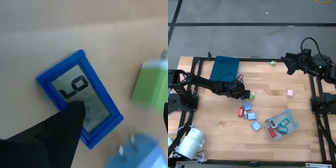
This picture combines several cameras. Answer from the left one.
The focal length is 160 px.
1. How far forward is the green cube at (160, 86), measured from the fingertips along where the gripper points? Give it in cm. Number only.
1.7
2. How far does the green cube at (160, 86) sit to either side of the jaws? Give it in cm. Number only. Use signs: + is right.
3.1
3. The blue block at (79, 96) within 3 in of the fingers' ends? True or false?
True.
